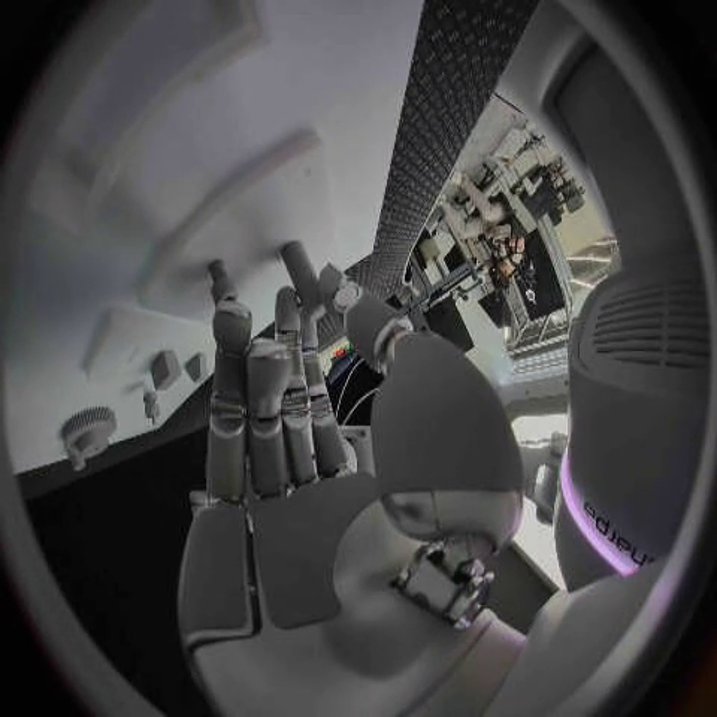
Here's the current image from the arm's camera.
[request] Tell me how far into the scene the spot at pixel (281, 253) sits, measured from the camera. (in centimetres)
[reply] Roughly 11.9 centimetres.
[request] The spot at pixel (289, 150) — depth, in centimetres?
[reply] Roughly 6.6 centimetres.
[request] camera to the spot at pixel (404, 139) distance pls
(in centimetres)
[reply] Roughly 9.9 centimetres.
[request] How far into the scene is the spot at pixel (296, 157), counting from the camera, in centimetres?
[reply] Roughly 7.1 centimetres.
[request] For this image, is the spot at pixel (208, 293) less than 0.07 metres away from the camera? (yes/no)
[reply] No.
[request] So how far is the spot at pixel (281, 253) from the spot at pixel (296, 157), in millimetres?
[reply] Roughly 55 millimetres.
